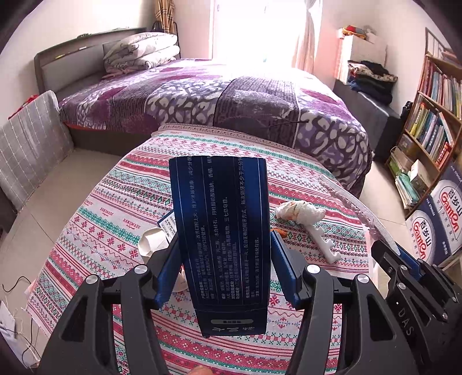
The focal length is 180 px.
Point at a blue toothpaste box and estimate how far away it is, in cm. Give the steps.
Position in the image: (222, 239)
Opposite edges: (179, 248), (270, 242)
Apparent span = √((270 - 179)² + (248 - 242)²) = 91 px
True span ≈ 5.4 cm
Distance from the camera = focal length × true span / apparent span = 180 × 5.4 / 91 = 10.7 cm
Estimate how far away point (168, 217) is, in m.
0.269
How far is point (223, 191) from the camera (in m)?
0.098
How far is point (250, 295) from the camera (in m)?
0.102
